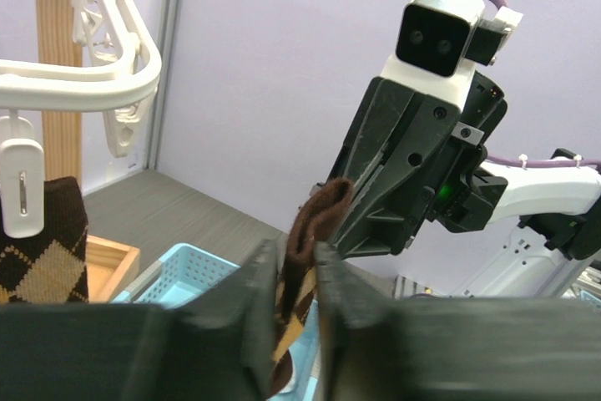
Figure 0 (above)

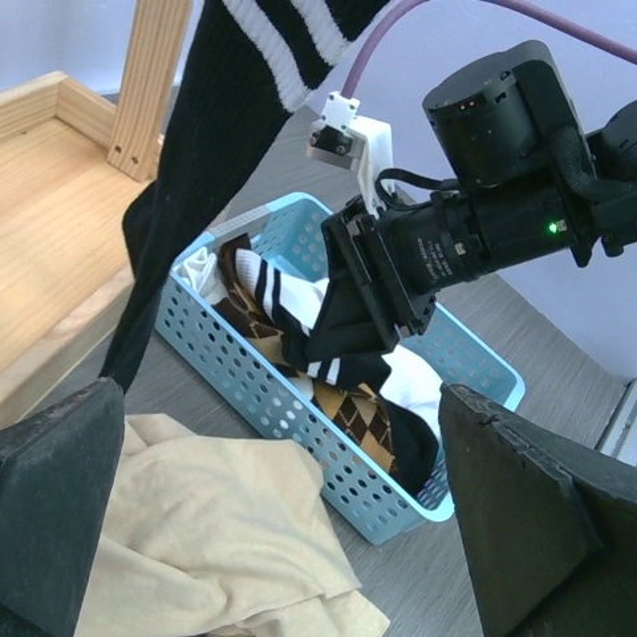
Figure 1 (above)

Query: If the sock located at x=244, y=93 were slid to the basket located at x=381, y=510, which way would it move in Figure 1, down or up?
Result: Down.
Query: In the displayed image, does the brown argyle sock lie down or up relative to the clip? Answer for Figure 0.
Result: Down.
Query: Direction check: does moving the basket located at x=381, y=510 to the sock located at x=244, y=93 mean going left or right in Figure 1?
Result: Left.
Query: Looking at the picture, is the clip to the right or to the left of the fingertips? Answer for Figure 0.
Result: Left.
